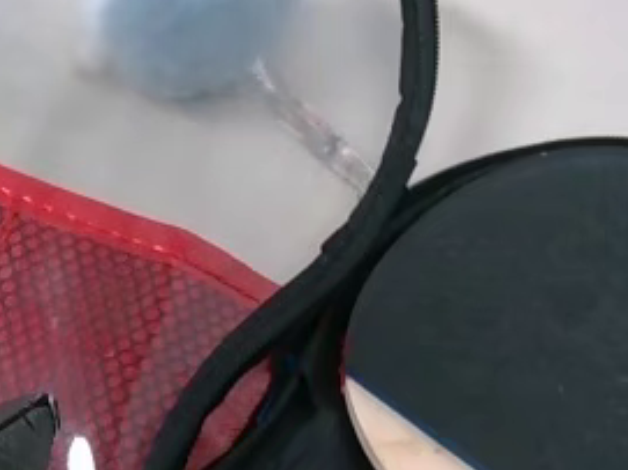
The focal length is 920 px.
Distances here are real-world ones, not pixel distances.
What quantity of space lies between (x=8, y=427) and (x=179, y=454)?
10.4 cm

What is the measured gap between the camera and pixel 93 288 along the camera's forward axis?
0.220m

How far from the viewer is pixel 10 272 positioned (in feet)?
0.727

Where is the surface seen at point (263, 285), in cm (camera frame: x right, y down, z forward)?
(-1.3, 1.3, 22.9)

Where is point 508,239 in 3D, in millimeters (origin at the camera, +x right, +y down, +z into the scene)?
(49, 2, 235)

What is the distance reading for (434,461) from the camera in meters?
0.192

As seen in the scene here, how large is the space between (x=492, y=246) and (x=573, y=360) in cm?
3.6

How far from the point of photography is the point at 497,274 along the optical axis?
228 mm

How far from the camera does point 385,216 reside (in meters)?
0.231

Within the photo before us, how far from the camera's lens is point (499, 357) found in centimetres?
21.2

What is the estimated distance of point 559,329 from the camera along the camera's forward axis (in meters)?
0.218

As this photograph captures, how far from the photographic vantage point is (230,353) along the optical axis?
0.202 m

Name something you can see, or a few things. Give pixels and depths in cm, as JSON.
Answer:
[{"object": "table tennis paddle", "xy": [622, 334], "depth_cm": 21.8}]

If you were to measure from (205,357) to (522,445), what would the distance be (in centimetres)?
7.3

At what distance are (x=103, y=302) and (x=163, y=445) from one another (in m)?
0.045
